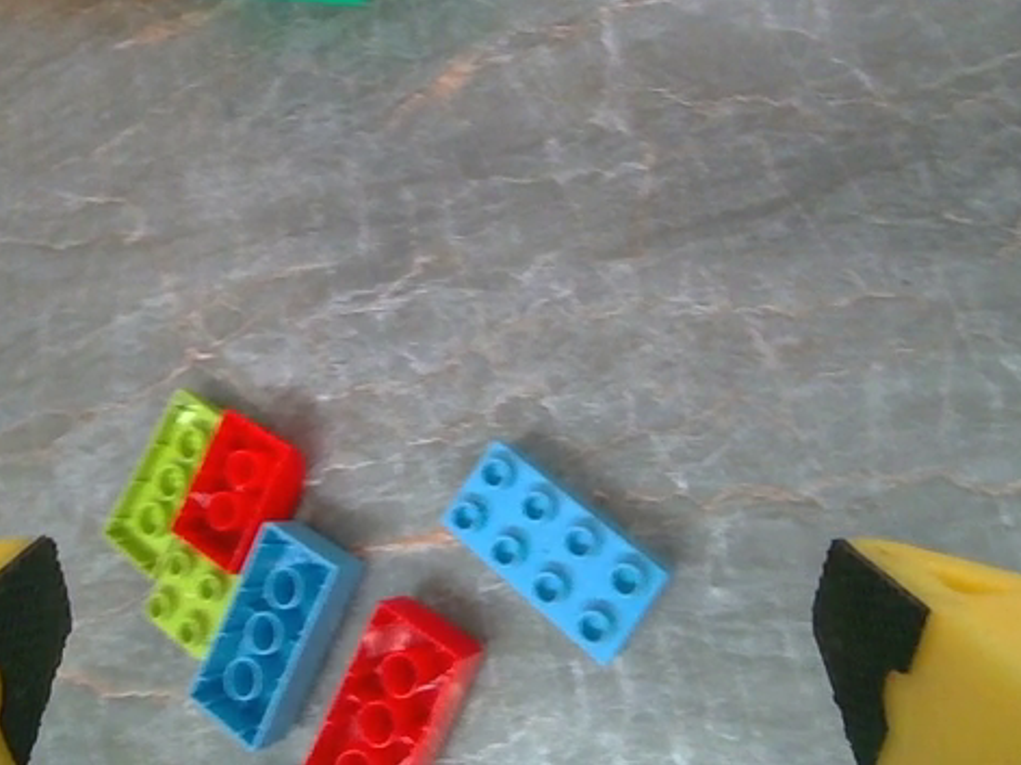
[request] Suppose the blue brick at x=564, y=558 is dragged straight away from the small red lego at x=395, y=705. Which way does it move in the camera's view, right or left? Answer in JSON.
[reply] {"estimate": "right"}
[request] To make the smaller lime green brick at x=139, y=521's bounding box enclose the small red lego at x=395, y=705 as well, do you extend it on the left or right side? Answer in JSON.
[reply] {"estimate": "right"}
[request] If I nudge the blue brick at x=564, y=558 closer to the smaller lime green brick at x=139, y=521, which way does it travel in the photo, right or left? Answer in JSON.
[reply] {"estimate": "left"}
